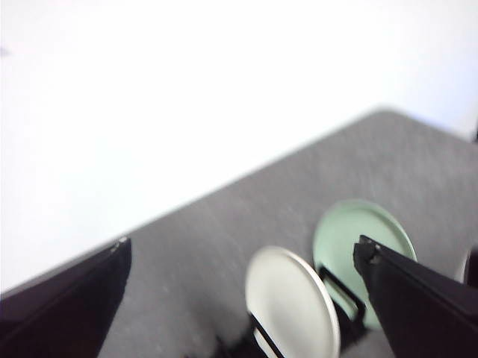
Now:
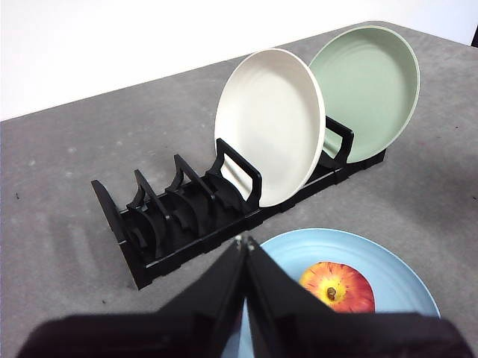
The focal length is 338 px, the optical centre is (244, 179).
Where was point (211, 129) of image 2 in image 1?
[242, 269]
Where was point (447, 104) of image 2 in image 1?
[454, 231]
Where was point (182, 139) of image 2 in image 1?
[218, 283]
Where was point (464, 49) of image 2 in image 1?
[470, 148]
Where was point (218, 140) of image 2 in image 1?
[250, 316]
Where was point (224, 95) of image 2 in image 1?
[252, 270]
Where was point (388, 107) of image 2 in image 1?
hidden
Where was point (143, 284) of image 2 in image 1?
out of view
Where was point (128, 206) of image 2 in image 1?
out of view
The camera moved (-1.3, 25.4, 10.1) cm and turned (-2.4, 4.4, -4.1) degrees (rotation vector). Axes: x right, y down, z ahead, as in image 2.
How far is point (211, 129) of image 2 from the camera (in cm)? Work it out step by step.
In image 1: (242, 269)
Lens distortion: small
Corrected for the turn = (242, 269) rotated by (2.4, -4.4, 4.1) degrees = (210, 253)
Disparity in y = 253 - 129 = 124 px
Pixels from centre = 253 - 179 = 74 px
Depth = (focal length * move down - pixels from centre * move ahead) / disparity = (338 * 25.4 - 74 * 10.1) / 124 = (8585.2 - 747.4) / 124 = 7837.8 / 124 = 63.2 cm
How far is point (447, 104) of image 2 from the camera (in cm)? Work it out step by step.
In image 1: (454, 231)
Lens distortion: small
Corrected for the turn = (454, 231) rotated by (2.4, -4.4, 4.1) degrees = (415, 228)
Disparity in y = 228 - 104 = 124 px
Pixels from centre = 228 - 179 = 49 px
Depth = (focal length * move down - pixels from centre * move ahead) / disparity = (338 * 25.4 - 49 * 10.1) / 124 = (8585.2 - 494.9) / 124 = 8090.3 / 124 = 65.2 cm
